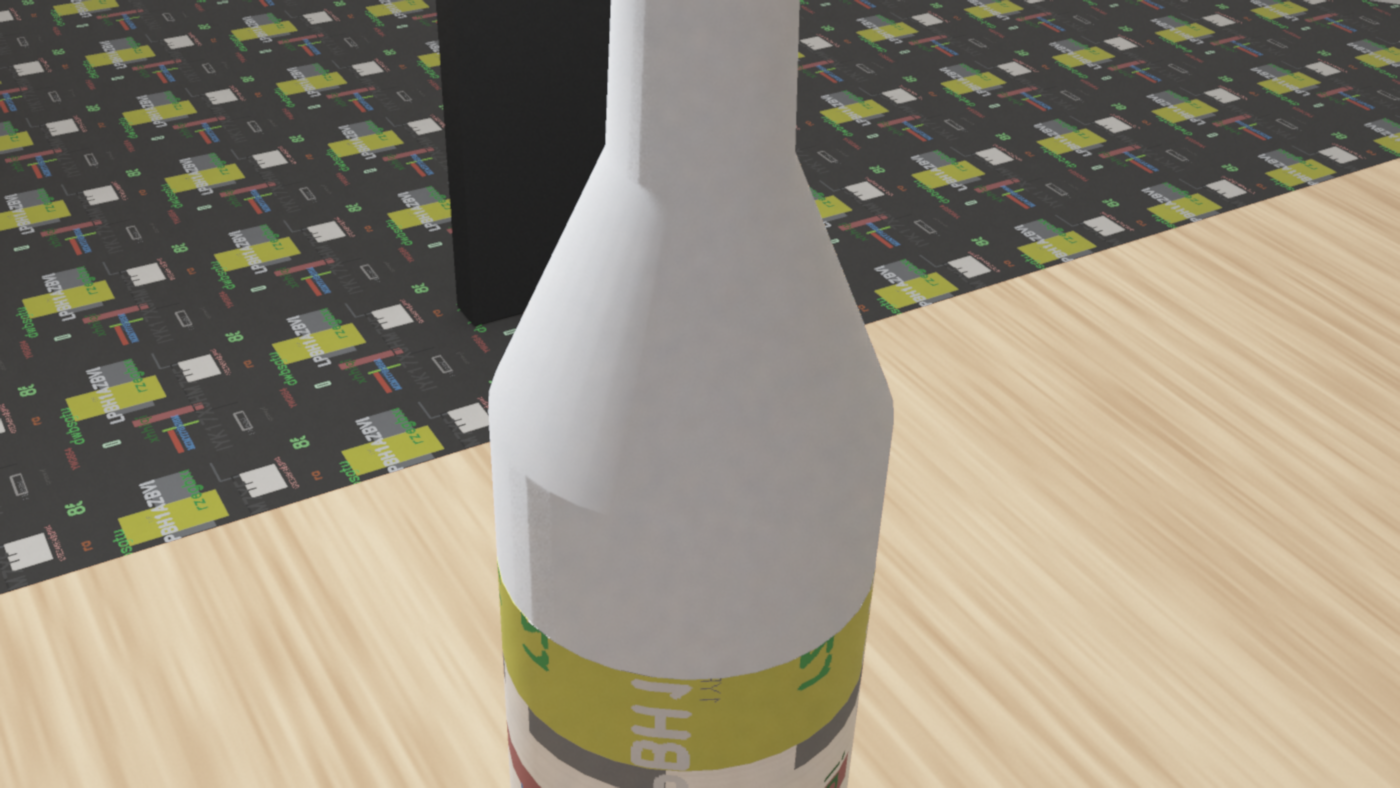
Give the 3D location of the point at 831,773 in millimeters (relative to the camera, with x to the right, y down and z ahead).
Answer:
(27, 78, 321)

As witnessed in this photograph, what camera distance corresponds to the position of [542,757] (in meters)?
0.31

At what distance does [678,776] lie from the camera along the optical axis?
0.30 meters

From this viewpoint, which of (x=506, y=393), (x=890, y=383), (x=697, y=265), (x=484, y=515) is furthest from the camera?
(x=890, y=383)

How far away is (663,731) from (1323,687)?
29.0cm

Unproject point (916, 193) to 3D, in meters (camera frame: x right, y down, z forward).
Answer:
(0.300, -0.278, 2.149)

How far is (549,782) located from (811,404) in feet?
0.34

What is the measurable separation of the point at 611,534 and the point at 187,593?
0.964 ft

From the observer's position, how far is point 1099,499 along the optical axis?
0.57 m

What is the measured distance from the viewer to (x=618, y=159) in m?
0.25

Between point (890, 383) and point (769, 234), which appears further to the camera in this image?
point (890, 383)

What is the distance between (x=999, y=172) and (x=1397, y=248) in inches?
59.30

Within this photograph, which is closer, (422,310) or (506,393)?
(506,393)

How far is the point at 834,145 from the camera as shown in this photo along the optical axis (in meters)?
2.26

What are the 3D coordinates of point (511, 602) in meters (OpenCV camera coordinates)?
(-0.036, 0.040, 0.298)

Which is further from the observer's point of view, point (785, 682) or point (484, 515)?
point (484, 515)

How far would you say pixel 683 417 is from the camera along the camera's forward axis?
0.26m

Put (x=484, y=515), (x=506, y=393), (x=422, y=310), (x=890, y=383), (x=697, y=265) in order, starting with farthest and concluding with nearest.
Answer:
1. (x=422, y=310)
2. (x=890, y=383)
3. (x=484, y=515)
4. (x=506, y=393)
5. (x=697, y=265)

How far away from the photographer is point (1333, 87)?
2.49 metres

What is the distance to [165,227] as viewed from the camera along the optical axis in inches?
79.10

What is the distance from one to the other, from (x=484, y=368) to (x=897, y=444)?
1225 millimetres

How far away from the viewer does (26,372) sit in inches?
68.39

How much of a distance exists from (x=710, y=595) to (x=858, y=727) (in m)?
0.22
